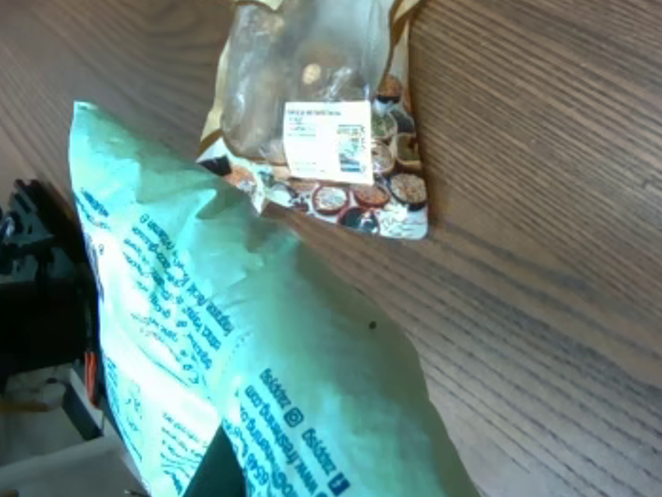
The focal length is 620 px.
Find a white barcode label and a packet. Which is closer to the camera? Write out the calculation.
White barcode label: at (328, 127), depth ≈ 29.8 cm
Packet: at (248, 346), depth ≈ 9.0 cm
Comparison: 9.0 < 29.8
Answer: packet
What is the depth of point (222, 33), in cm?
39.6
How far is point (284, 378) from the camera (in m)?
0.085
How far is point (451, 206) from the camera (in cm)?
29.7
